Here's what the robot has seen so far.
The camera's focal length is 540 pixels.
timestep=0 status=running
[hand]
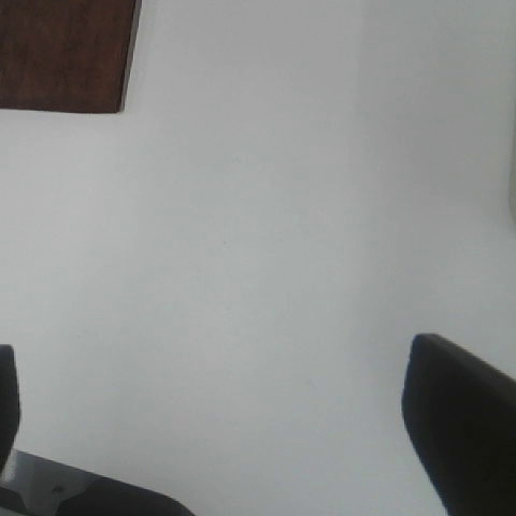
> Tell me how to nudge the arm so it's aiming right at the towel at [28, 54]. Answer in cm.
left by 12.5 cm, up by 5.7 cm
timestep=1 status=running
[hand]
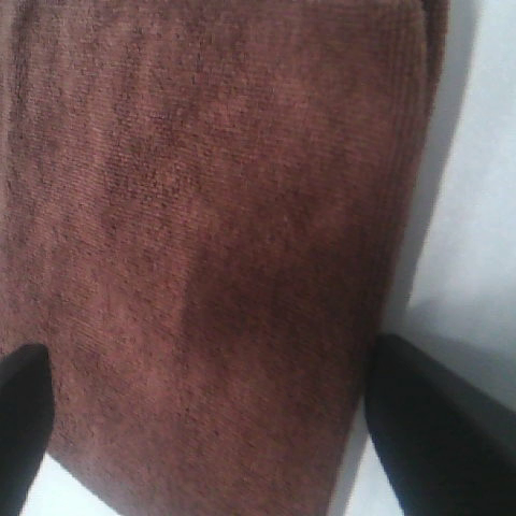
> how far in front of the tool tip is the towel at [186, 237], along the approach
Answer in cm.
2.6 cm
